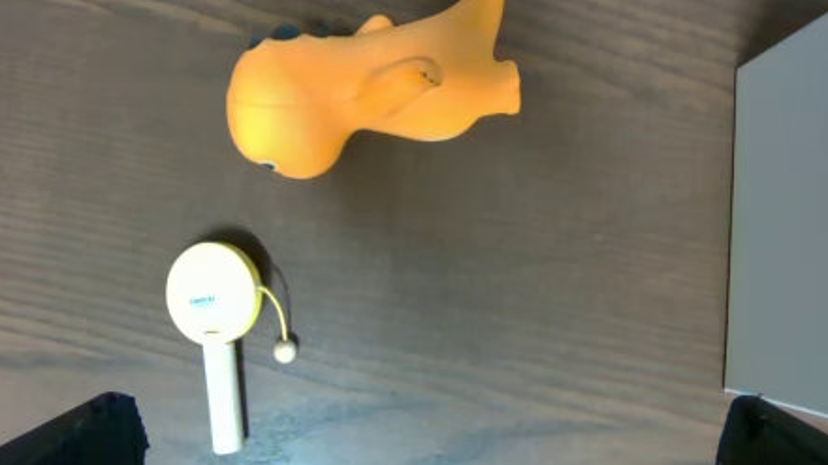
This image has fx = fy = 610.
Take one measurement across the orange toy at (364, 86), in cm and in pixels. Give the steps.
Real span ≈ 13.1 cm
Edges: (232, 134), (494, 40)
Span in pixels = sqrt((494 - 232)^2 + (134 - 40)^2) = 278 px
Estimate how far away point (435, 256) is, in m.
0.328
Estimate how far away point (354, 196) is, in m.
0.329
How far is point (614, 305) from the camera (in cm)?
33.3
